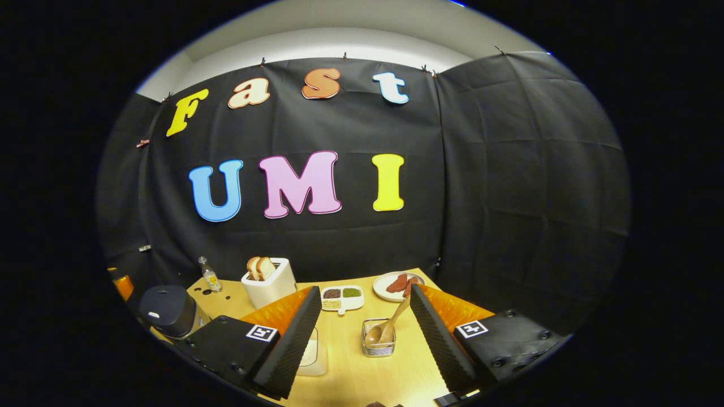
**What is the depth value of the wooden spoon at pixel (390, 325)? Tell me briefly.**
The distance from the camera to the wooden spoon at pixel (390, 325) is 13.3 inches.

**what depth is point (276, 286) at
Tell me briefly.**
Looking through the camera, point (276, 286) is about 19.3 inches away.

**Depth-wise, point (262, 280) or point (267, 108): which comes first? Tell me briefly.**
Measured from the camera, the closer of point (262, 280) and point (267, 108) is point (262, 280).

